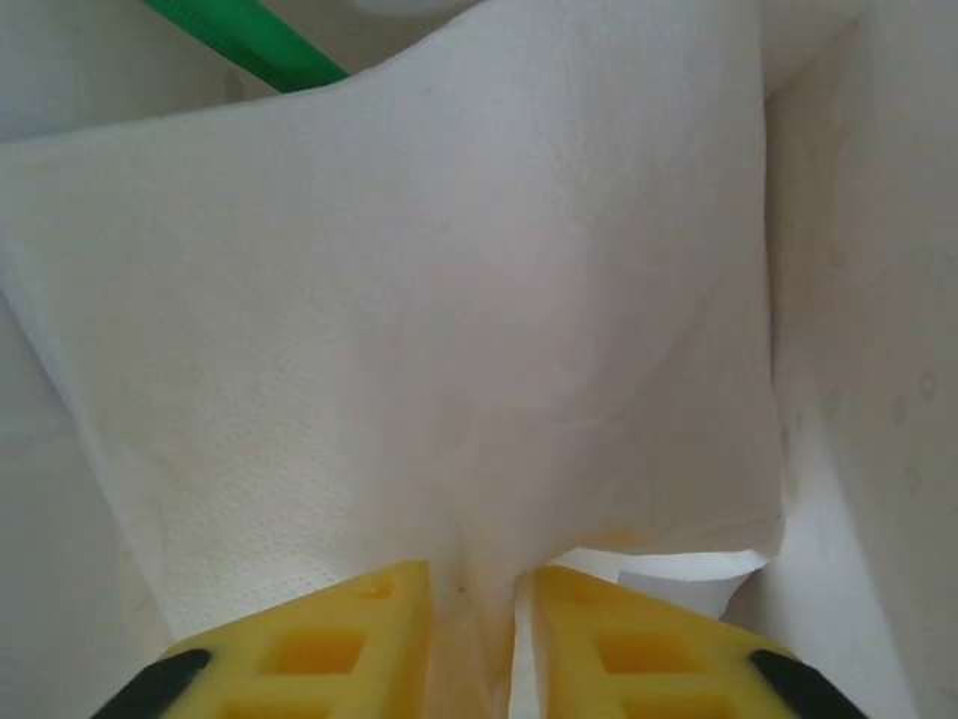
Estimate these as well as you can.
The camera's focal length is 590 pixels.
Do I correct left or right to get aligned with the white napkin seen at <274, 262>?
Left.
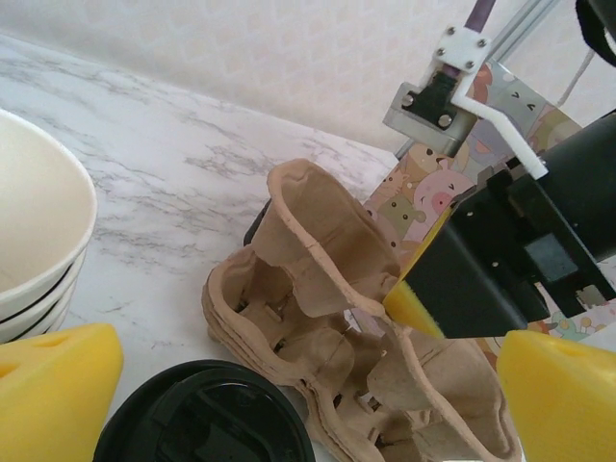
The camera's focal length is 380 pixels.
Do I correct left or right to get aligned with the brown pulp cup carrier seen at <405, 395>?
Right.
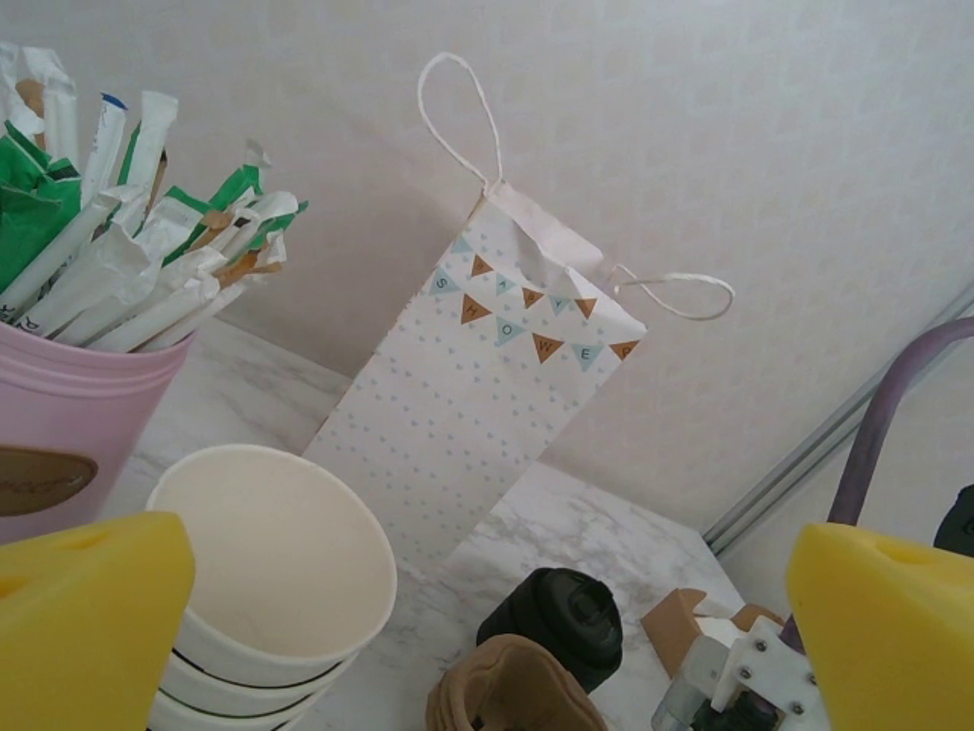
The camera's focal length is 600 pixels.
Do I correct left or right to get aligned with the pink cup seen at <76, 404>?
Left.
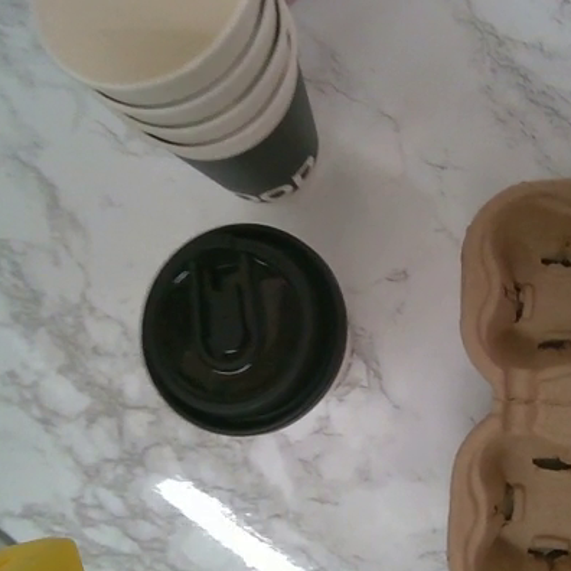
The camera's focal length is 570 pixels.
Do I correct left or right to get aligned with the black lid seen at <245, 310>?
Left.
